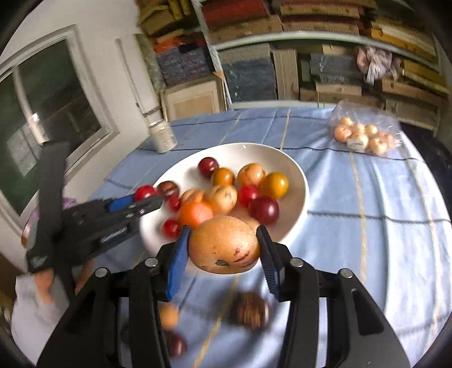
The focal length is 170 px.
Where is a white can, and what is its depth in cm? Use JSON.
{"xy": [160, 132], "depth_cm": 44.2}
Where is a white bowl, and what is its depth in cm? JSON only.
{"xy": [233, 156], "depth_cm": 33.9}
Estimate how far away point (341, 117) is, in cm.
30.8
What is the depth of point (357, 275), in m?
0.137
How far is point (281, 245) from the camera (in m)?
0.092
